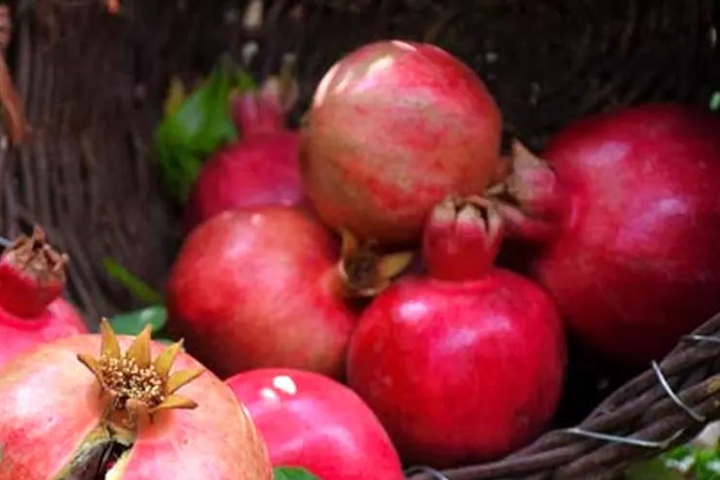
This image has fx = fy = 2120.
[request] What's the depth to the pomegranate crown located at (139, 374)? Answer in a sentence.
[reply] It's about 56.9cm away.
[request] gripper aperture needed for the pomegranate crown located at (139, 374)? Answer in a sentence.
[reply] I'd put it at 3.4cm.
[request] How far back from the lens is the pomegranate located at (133, 471)? Answer in a sentence.
[reply] I'd say 56.3cm.
